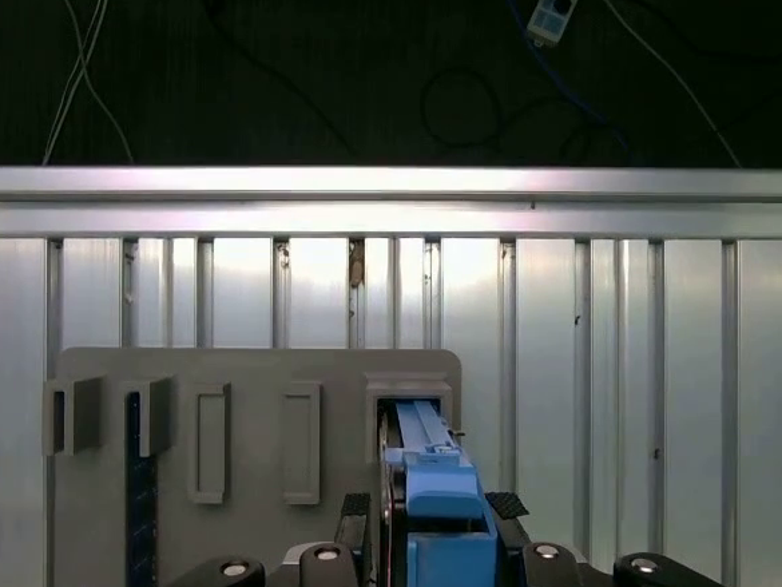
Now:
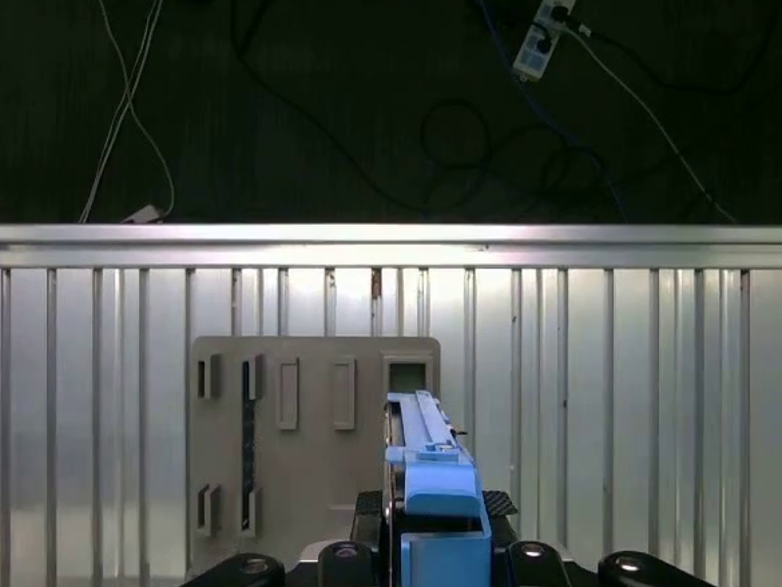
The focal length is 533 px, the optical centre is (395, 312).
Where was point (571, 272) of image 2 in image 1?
[669, 245]
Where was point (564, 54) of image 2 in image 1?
[585, 15]
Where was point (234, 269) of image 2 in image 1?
[127, 239]
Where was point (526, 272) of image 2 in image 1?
[597, 245]
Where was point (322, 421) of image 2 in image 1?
[266, 492]
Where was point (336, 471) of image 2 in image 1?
hidden
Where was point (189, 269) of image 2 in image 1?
[53, 240]
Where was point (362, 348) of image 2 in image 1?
[334, 369]
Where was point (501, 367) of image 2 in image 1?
[559, 398]
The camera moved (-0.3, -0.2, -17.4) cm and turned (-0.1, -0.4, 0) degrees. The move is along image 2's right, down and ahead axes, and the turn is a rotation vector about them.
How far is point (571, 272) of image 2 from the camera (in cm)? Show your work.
Same point in image 1: (669, 245)
Lens distortion: small
Corrected for the turn = (669, 245) rotated by (0.1, 0.4, 0) degrees = (674, 244)
Parallax in x = 674 − 571 = 103 px
Pixels from centre = 674 − 395 = 279 px
Depth = (focal length × move right − pixels from centre × move ahead) ÷ parallax = (533 × (-0.3) − 279 × (-17.4)) ÷ 103 = (-159.9 − (-4854.6)) ÷ 103 = 4694.7 ÷ 103 = 45.6 cm
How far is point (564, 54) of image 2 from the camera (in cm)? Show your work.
Same point in image 1: (585, 15)
Lens distortion: small
Corrected for the turn = (585, 15) rotated by (0.1, 0.4, 0) degrees = (589, 13)
Parallax in y = 13 − 54 = -41 px
Pixels from centre = 13 − 312 = -299 px
Depth = (focal length × move down − pixels from centre × move ahead) ÷ parallax = (533 × (-0.2) − (-299) × (-17.4)) ÷ (-41) = (-106.6 − 5202.6) ÷ (-41) = -5309.2 ÷ (-41) = 129.5 cm
